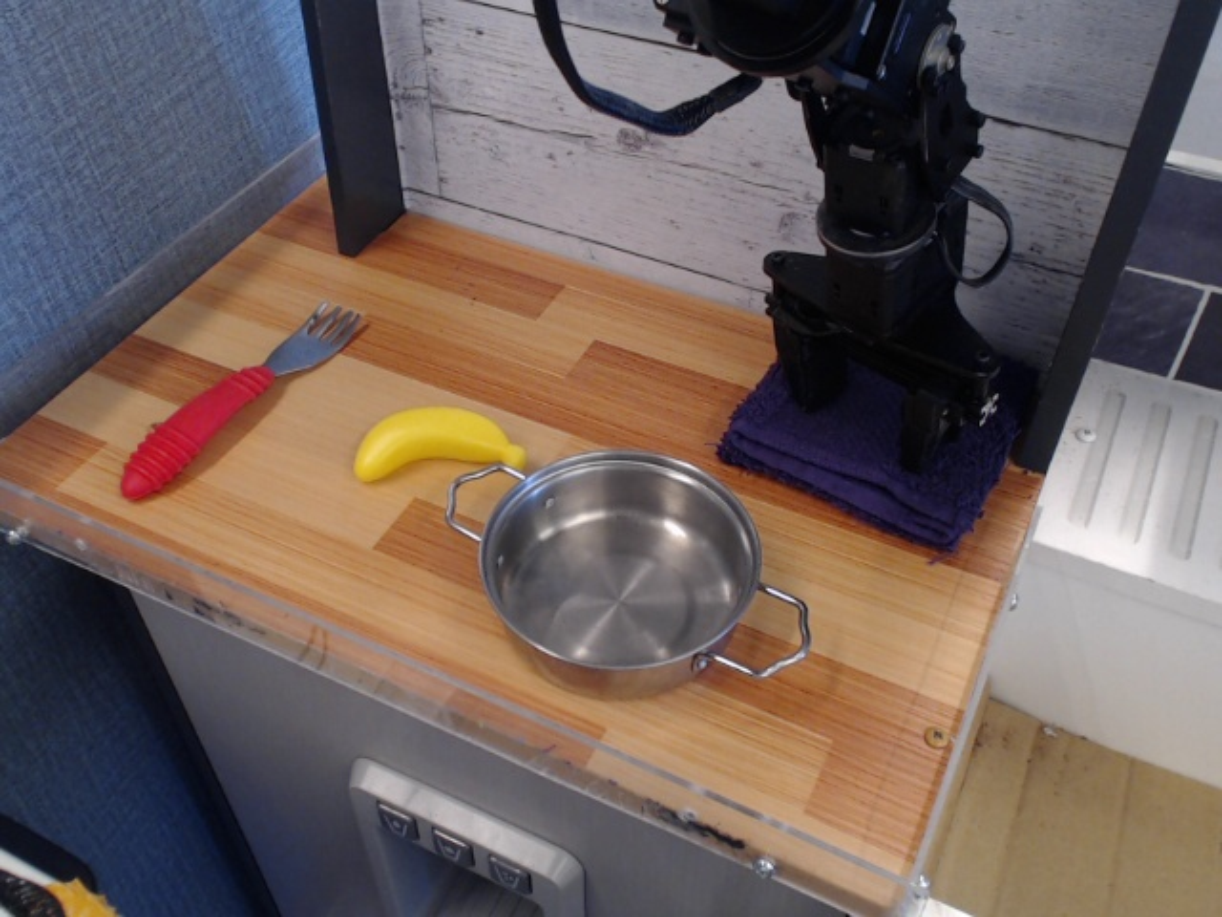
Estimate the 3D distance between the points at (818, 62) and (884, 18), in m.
0.049
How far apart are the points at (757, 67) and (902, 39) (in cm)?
5.4
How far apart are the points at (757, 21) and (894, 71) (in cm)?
6.6
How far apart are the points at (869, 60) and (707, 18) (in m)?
0.053
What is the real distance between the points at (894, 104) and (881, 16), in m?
0.025
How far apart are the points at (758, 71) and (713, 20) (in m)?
0.017
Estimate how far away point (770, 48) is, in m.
0.287
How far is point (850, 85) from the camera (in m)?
0.319
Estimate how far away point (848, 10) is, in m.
0.280
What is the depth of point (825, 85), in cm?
33.4
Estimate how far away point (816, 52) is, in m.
0.288
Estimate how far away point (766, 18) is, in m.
0.265
